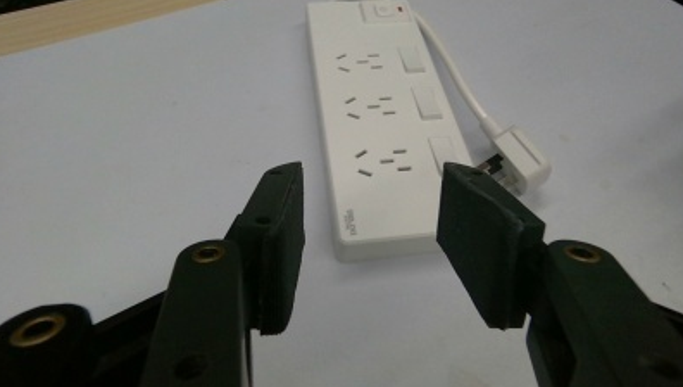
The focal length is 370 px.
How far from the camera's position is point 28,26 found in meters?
0.317

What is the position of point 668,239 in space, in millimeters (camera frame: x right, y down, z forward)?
(200, 28, 225)

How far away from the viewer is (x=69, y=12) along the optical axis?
0.328 meters

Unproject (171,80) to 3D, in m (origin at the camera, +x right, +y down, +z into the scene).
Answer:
(-0.130, -0.087, 0.285)

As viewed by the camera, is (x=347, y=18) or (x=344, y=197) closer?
(x=344, y=197)

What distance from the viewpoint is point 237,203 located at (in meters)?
0.230

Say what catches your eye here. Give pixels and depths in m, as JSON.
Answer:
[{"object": "plug", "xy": [521, 156], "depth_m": 0.213}, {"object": "strip", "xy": [378, 113], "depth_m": 0.240}]

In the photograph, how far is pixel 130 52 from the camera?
0.300 metres

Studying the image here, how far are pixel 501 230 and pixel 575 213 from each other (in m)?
0.187

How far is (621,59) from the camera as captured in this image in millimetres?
314

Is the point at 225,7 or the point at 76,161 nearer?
the point at 76,161

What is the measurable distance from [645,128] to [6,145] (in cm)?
45.1

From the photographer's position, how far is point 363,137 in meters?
0.229

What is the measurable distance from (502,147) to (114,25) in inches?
12.93

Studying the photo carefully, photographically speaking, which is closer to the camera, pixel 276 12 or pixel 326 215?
pixel 326 215

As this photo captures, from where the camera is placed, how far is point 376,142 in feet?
0.745

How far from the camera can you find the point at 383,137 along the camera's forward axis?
0.752ft

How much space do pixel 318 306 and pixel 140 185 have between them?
0.446 feet
